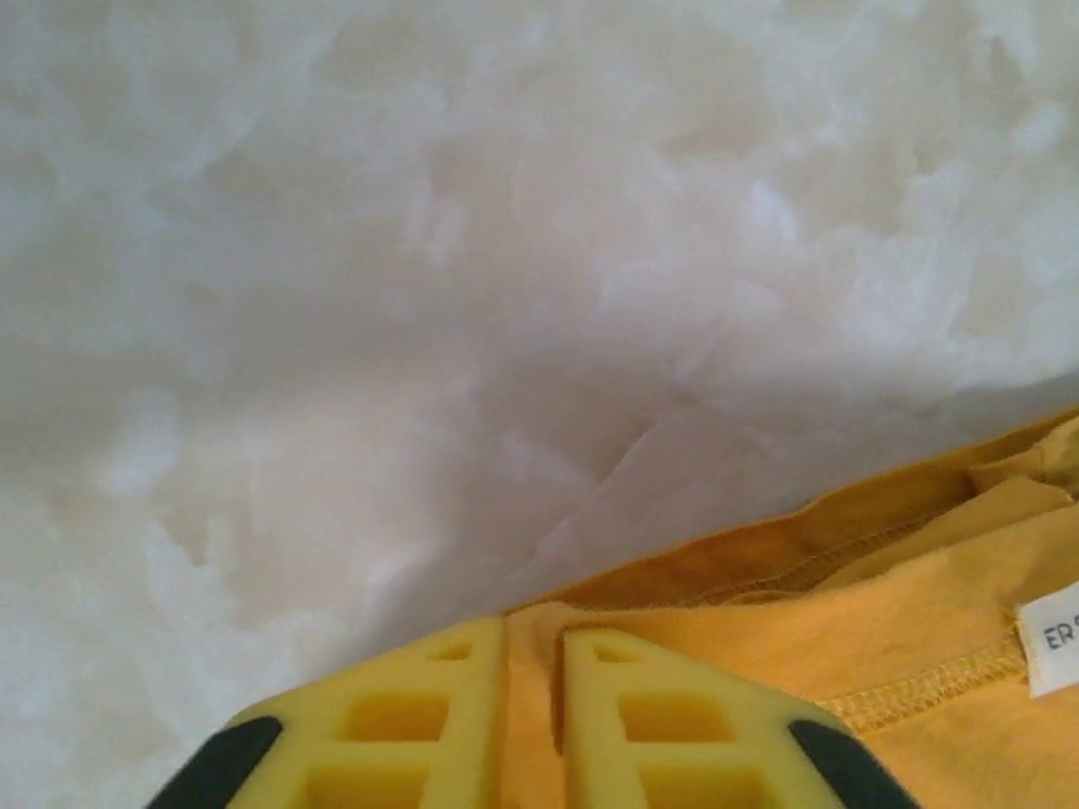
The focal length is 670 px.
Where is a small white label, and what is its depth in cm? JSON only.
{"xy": [1054, 637], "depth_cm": 13.1}
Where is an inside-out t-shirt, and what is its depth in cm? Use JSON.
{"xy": [877, 626], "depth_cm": 13.3}
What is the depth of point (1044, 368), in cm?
17.7
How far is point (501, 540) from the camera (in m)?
0.16
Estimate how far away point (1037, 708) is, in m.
0.13
